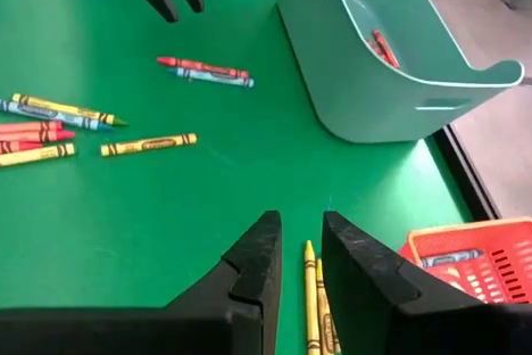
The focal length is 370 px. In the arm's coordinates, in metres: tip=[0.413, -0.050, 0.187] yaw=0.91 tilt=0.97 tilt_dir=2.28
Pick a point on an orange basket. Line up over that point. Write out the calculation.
Orange basket: at (491, 256)
Spot straight below the gripper: (212, 334)
Gap right in the picture: about 0.272 m
Gap up in the picture: about 0.085 m
Picture right, in the arm's axes = (cos(yaw), sin(yaw)) = (cos(0.91), sin(0.91)) = (0.614, 0.790)
Picture up, in the arm's axes = (-sin(yaw), cos(yaw)) = (-0.790, 0.614)
Move = gap right * picture right + gap up * picture up = 0.272 * (0.614, 0.790) + 0.085 * (-0.790, 0.614) = (0.100, 0.267) m
Target = tip + move = (0.413, -0.050) + (0.100, 0.267) = (0.513, 0.217) m
Length of the move = sqrt(0.100^2 + 0.267^2) = 0.285 m
Lined up before the move (within 0.02 m)? 0.285 >= 0.02, so no
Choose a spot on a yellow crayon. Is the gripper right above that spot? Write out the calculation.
Yellow crayon: at (111, 149)
Spot straight below the gripper: (212, 334)
Gap right in the picture: about -0.097 m
Gap up in the picture: about 0.133 m
Picture right, in the arm's axes = (cos(yaw), sin(yaw)) = (cos(0.91), sin(0.91)) = (0.614, 0.790)
Picture up, in the arm's axes = (-sin(yaw), cos(yaw)) = (-0.790, 0.614)
Move = gap right * picture right + gap up * picture up = -0.097 * (0.614, 0.790) + 0.133 * (-0.790, 0.614) = (-0.165, 0.005) m
Target = tip + move = (0.413, -0.050) + (-0.165, 0.005) = (0.248, -0.045) m
Length of the move = sqrt((-0.165)^2 + 0.005^2) = 0.165 m
Lined up (within 0.02 m)? 0.165 >= 0.02, so no
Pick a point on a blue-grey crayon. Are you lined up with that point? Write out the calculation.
Blue-grey crayon: at (6, 105)
Spot straight below the gripper: (212, 334)
Gap right in the picture: about -0.180 m
Gap up in the picture: about 0.155 m
Picture right, in the arm's axes = (cos(yaw), sin(yaw)) = (cos(0.91), sin(0.91)) = (0.614, 0.790)
Picture up, in the arm's axes = (-sin(yaw), cos(yaw)) = (-0.790, 0.614)
Move = gap right * picture right + gap up * picture up = -0.180 * (0.614, 0.790) + 0.155 * (-0.790, 0.614) = (-0.233, -0.047) m
Target = tip + move = (0.413, -0.050) + (-0.233, -0.047) = (0.180, -0.097) m
Length of the move = sqrt((-0.233)^2 + (-0.047)^2) = 0.238 m
Lined up (within 0.02 m)? 0.238 >= 0.02, so no
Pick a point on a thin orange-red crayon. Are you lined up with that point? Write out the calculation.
Thin orange-red crayon: at (169, 62)
Spot straight below the gripper: (212, 334)
Gap right in the picture: about -0.067 m
Gap up in the picture: about 0.241 m
Picture right, in the arm's axes = (cos(yaw), sin(yaw)) = (cos(0.91), sin(0.91)) = (0.614, 0.790)
Picture up, in the arm's axes = (-sin(yaw), cos(yaw)) = (-0.790, 0.614)
Move = gap right * picture right + gap up * picture up = -0.067 * (0.614, 0.790) + 0.241 * (-0.790, 0.614) = (-0.232, 0.095) m
Target = tip + move = (0.413, -0.050) + (-0.232, 0.095) = (0.181, 0.045) m
Length of the move = sqrt((-0.232)^2 + 0.095^2) = 0.251 m
Lined up (within 0.02 m)? 0.251 >= 0.02, so no
